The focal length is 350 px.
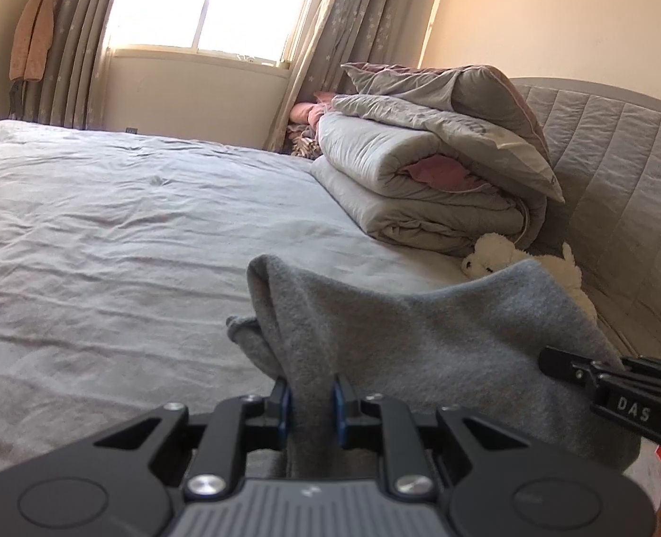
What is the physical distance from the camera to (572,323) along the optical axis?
0.606ft

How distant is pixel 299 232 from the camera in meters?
0.64

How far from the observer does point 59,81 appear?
156.5 cm

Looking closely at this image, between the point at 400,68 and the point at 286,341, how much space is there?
41.82 inches

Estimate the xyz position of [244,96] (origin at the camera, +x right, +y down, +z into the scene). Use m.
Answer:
(-0.559, -1.179, 2.159)

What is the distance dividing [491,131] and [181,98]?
2.11 metres

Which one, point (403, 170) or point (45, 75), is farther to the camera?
point (45, 75)

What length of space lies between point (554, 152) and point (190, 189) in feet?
3.39

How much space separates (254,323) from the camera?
16.1 cm

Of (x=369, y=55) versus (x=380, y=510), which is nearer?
(x=380, y=510)

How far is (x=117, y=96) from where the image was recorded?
187.3 centimetres

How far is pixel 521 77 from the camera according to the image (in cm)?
110.8

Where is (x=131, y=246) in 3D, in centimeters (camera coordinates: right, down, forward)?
(-27.0, -3.5, 43.0)

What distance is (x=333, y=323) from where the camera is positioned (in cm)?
17.2

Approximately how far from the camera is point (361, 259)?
0.61 m

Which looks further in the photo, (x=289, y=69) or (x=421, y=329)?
(x=289, y=69)

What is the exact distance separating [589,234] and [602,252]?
0.223 ft
